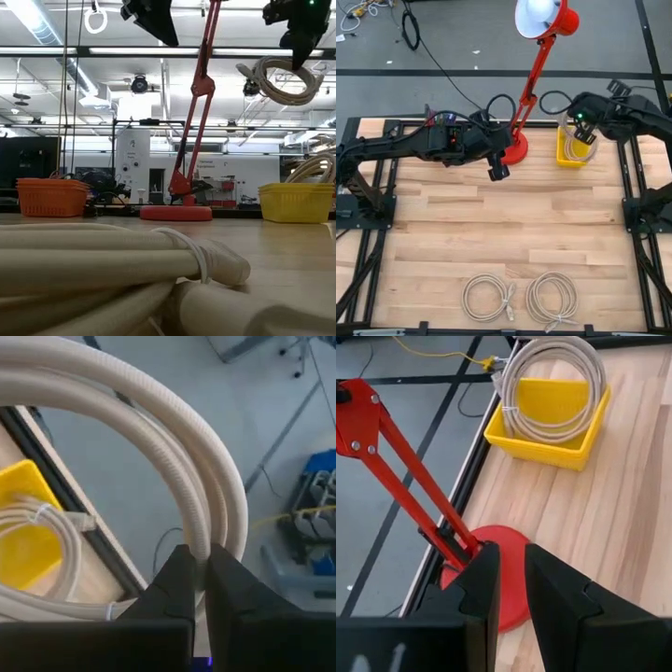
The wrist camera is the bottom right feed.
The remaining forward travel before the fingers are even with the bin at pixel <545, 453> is 31.8 centimeters.
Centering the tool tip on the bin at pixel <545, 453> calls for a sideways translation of 7.0 centimeters right.
